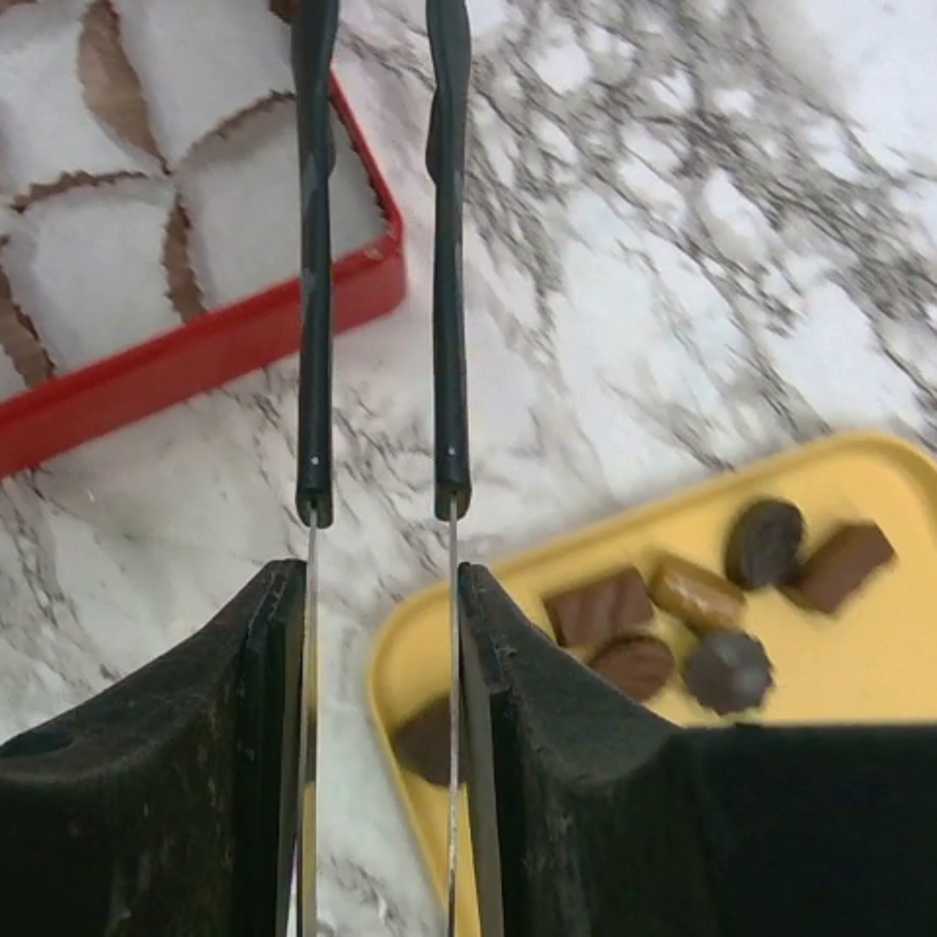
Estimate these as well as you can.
> Would the hand remain short of the dark brown oval chocolate at (635, 662) following a 14cm forward move along its axis? Yes or no?
no
> How far is it, along the gripper's heading, from the fingertips to the red box at (106, 395) (centimeters)?
11.7cm
> right shift needed to reach the dark brown oval chocolate at (635, 662)? Yes or no?
yes
> How far forward of the tool tip is the yellow tray at (916, 658), along the tool axis (centimeters)?
6.1cm
